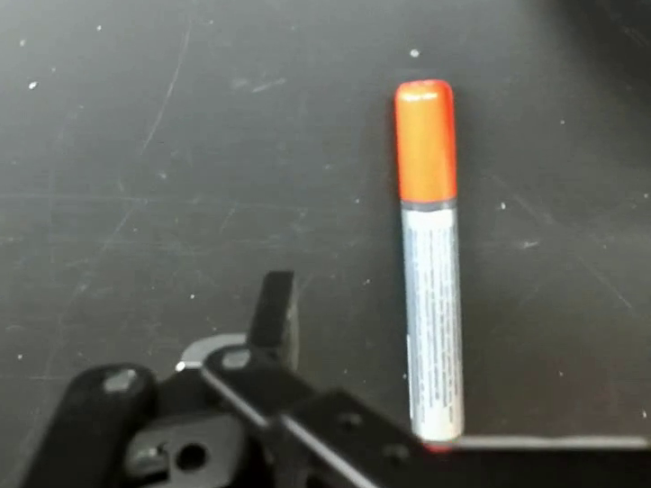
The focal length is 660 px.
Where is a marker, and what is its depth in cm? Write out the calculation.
Location: (431, 260)
Endpoints: (403, 262), (458, 259)
Size in pixels = sqrt((458 - 403)^2 + (262 - 259)^2) = 55 px
Actual size: about 1.8 cm
Distance = focal length * actual size / size in pixels = 660 * 1.8 / 55 = 21.6 cm
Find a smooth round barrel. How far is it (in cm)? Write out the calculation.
Location: (435, 322)
Endpoints: (403, 262), (457, 259)
Size in pixels = sqrt((457 - 403)^2 + (262 - 259)^2) = 54 px
Actual size: about 1.8 cm
Distance = focal length * actual size / size in pixels = 660 * 1.8 / 54 = 22.0 cm
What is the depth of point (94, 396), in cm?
10.3
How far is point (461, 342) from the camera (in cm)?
24.0
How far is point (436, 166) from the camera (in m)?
0.20
